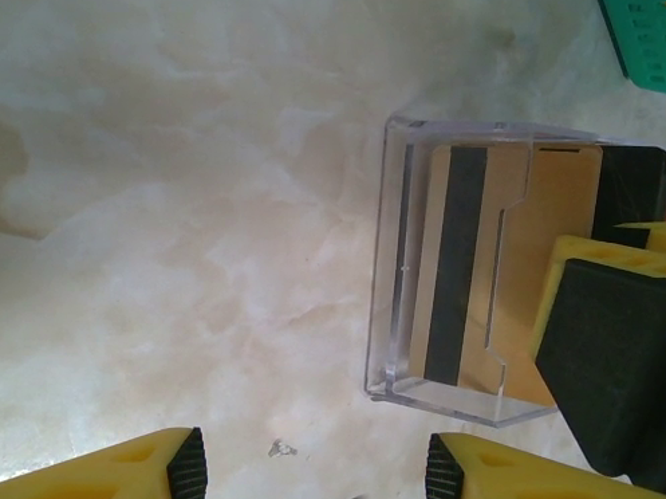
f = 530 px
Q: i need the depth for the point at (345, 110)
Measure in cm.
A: 18
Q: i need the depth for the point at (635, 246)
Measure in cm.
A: 18
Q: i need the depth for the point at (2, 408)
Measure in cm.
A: 12
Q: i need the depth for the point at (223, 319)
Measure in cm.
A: 15
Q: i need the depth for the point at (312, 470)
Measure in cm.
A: 19
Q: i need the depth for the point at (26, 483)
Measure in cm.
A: 7
